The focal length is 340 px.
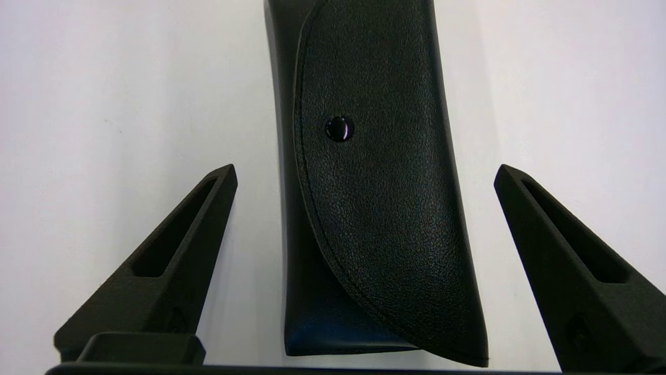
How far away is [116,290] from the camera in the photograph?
0.241 feet

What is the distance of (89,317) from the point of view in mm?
67

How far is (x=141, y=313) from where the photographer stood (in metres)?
0.069

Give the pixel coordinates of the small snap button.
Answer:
[338,129]

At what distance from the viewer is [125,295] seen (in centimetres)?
7.3
